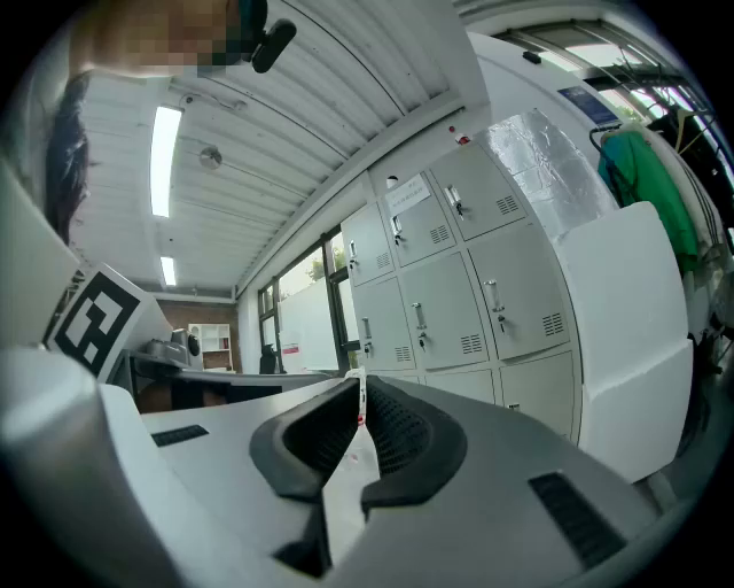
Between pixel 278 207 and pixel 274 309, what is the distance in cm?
197.6

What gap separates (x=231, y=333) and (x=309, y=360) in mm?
2832

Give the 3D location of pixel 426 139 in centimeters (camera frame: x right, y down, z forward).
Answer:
(54.7, -133.8, 120.2)

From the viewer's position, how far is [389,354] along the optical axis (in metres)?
0.781

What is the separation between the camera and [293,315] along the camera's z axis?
9.291ft

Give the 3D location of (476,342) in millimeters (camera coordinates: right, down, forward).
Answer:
(408, 190, 554)

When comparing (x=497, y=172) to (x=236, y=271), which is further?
(x=236, y=271)

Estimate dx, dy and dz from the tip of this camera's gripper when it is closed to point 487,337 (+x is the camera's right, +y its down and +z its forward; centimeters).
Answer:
(44.8, 11.2, 42.5)

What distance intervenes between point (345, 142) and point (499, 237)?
1745 millimetres

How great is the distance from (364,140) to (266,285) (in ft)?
11.199

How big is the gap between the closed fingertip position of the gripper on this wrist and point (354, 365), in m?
1.984

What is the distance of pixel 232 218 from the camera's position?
196.9 cm

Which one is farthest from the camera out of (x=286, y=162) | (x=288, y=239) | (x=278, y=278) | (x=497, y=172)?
(x=278, y=278)

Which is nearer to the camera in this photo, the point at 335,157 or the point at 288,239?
the point at 335,157

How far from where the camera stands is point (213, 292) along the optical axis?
3.638 meters

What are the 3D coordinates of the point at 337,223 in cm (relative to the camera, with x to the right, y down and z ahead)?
(-35.3, -89.6, 221.1)

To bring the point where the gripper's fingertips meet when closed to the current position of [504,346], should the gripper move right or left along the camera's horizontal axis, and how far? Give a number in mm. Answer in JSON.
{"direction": "right", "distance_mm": 479}

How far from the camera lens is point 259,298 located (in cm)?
380.3

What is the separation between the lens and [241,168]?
1.361 meters

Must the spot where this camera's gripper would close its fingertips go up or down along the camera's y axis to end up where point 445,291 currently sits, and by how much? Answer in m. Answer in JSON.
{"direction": "up", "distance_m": 0.051}

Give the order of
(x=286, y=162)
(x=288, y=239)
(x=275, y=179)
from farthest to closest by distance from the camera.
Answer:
1. (x=288, y=239)
2. (x=275, y=179)
3. (x=286, y=162)

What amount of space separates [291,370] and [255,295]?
2.814 meters

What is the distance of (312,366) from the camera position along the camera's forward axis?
2.407 m

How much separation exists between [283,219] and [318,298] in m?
1.279

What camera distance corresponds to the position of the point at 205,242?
2.180 meters

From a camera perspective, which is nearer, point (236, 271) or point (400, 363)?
point (400, 363)

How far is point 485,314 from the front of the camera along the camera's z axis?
1.788 ft
